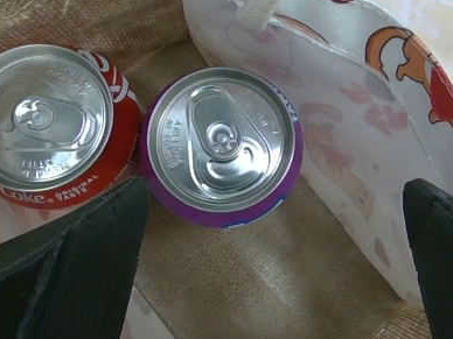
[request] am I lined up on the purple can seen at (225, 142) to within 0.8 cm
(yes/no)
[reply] no
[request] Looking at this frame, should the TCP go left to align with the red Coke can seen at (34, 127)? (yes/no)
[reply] yes
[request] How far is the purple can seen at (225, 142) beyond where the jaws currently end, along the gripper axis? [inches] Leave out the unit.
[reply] 1.0
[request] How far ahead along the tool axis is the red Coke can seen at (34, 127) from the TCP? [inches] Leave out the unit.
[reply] 0.9
